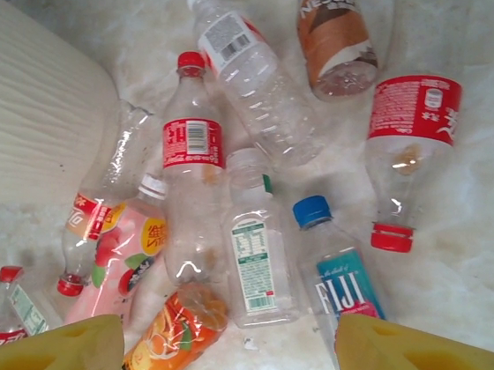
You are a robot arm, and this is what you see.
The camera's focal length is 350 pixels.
**Is the white-capped bottle seen at (x=261, y=266) right of the gripper or left of it?
a: left
b: right**
b

